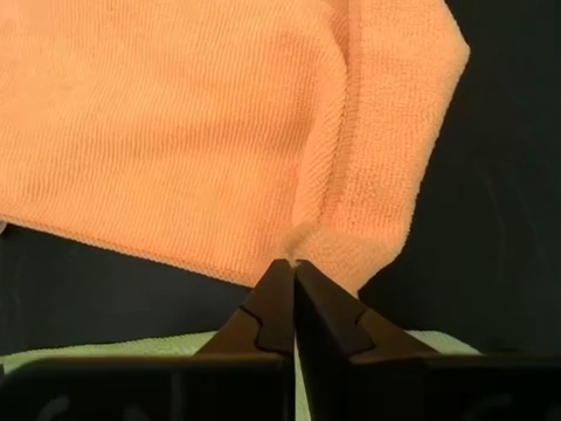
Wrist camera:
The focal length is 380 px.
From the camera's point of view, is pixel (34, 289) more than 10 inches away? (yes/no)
no
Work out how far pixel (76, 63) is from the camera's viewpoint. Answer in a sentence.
That's 6.9 inches.
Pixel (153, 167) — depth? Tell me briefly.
6.6 inches from the camera.
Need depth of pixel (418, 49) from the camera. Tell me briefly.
6.3 inches.
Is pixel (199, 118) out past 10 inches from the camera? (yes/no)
no
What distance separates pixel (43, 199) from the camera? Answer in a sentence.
Its depth is about 6.4 inches.
